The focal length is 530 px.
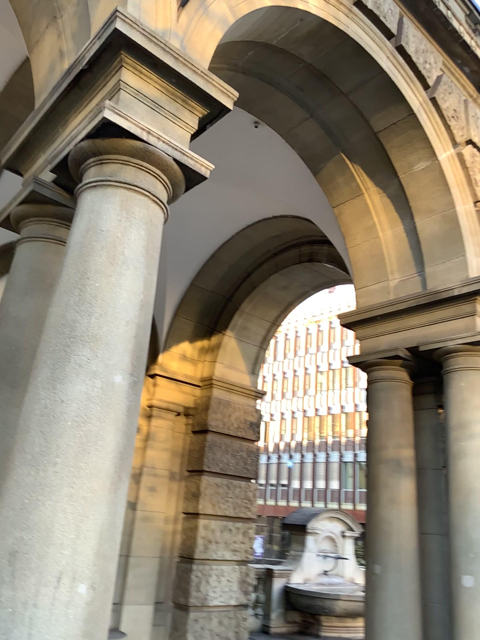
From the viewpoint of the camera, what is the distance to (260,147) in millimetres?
4715

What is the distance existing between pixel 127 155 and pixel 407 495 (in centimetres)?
319

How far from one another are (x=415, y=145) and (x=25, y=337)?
3.23 meters

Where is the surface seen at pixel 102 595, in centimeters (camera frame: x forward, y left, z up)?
(160, 41, -85)

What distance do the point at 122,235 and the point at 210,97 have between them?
2.57 ft

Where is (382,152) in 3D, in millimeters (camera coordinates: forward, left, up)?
(4328, -1169, 1310)

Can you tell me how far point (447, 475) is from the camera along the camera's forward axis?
4.32 metres

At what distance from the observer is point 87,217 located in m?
2.01

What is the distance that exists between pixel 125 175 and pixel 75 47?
1.26 m

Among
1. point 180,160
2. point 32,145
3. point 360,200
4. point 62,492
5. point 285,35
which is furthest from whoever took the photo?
point 360,200

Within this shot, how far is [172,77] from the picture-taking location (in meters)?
2.23

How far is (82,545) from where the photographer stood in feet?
5.22

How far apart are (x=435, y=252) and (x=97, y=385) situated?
10.8 feet

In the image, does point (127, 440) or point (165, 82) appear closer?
point (127, 440)

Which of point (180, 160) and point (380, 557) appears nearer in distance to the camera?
point (180, 160)

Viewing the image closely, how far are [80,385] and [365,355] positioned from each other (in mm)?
3189

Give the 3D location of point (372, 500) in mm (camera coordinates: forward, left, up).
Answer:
(4031, -1013, -1417)

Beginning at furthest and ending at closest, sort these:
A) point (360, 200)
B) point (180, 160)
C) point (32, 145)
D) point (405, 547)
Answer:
point (360, 200) > point (405, 547) > point (32, 145) > point (180, 160)

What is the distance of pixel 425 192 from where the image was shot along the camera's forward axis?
166 inches

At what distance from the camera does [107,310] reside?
73.5 inches

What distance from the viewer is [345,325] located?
4.74m

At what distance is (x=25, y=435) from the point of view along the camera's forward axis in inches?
74.0

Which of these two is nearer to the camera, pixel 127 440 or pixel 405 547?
pixel 127 440
